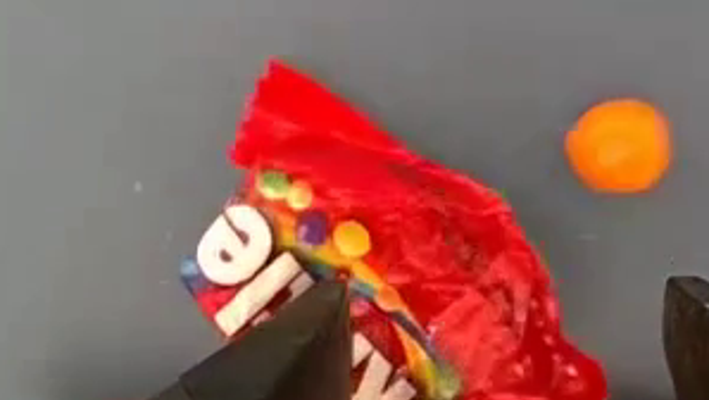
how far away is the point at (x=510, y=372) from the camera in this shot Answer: around 11.3 cm
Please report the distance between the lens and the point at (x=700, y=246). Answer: around 12.1 cm
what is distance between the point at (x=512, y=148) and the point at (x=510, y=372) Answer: around 3.5 cm
